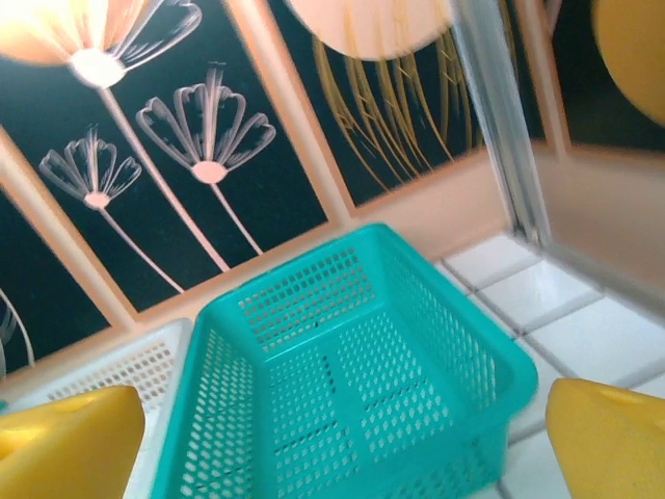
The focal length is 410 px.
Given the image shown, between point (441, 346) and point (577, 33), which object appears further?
point (577, 33)

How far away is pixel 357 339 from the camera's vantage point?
501 mm

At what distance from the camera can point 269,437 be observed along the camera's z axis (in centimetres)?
42.0

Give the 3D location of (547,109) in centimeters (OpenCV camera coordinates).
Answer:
(25.9, -17.4, 49.0)

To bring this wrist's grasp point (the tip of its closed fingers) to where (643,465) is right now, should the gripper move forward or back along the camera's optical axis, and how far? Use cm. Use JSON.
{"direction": "back", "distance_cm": 2.8}

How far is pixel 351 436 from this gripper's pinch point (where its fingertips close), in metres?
0.312

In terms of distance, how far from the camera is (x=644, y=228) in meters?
0.413

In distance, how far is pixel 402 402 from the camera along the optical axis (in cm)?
38.4

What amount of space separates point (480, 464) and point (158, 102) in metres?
0.508

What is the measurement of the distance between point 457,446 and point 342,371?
0.787 ft

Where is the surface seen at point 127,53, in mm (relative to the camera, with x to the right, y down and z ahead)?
(-241, -236, 479)

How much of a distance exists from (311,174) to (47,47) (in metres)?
0.338

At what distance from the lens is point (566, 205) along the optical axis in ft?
1.736

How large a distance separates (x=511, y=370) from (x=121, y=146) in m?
0.504

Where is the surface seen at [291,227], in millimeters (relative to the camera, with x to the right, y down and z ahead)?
(-58, -38, 587)

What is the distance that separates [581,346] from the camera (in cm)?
36.0

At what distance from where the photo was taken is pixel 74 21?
460mm

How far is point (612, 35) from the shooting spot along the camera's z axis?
0.366 m

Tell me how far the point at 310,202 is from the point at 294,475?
13.59 inches

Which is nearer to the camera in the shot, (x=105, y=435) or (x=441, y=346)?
(x=105, y=435)

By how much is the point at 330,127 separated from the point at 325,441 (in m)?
0.381

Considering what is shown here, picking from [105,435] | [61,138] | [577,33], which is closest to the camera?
[105,435]

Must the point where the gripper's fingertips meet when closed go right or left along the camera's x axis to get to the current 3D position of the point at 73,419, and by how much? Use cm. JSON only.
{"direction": "left", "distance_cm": 5.0}

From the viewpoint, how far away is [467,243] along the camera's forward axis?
0.619m

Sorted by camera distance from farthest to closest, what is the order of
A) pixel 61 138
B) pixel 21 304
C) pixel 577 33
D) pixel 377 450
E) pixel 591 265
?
pixel 21 304 > pixel 61 138 > pixel 591 265 > pixel 577 33 > pixel 377 450

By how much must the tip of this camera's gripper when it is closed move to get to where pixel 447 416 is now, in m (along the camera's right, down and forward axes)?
(0.096, 0.104, 0.255)

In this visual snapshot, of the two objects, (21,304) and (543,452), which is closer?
(543,452)
